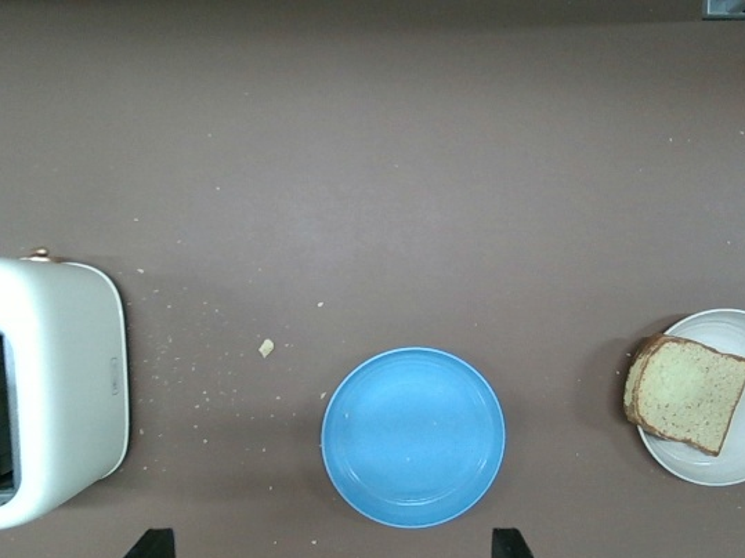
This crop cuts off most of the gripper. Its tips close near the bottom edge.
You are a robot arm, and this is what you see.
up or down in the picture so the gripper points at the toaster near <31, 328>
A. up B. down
A
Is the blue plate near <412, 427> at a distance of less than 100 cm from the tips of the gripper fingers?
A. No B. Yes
B
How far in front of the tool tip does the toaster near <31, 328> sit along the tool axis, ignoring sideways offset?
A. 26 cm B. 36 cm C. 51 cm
A
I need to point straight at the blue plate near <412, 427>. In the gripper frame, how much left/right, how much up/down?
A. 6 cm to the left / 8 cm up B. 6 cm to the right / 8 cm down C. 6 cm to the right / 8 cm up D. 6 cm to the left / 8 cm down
B
